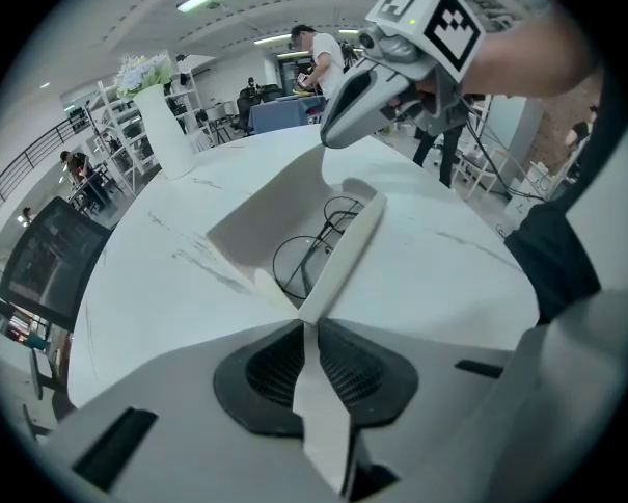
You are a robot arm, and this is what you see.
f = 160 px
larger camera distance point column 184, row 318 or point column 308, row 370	point column 184, row 318
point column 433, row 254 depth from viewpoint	14.4 centimetres
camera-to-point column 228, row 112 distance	334.6 centimetres
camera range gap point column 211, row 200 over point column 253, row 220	7.8 centimetres
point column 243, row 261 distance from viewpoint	14.8 centimetres
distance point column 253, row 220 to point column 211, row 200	14.6 centimetres
